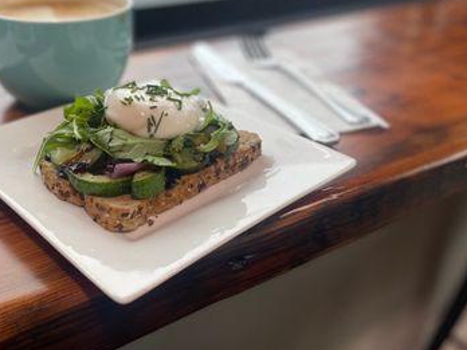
| the folded napkin at x=271, y=82 vs the multigrain bread slice at x=167, y=200 bigger | the folded napkin |
| the teal ceramic mug at x=55, y=40/the white square plate at x=169, y=229 closer to camera | the white square plate |
| the multigrain bread slice at x=167, y=200 z-depth | 59.9 centimeters |
| camera depth of the folded napkin at x=271, y=82 | 81.4 centimeters |
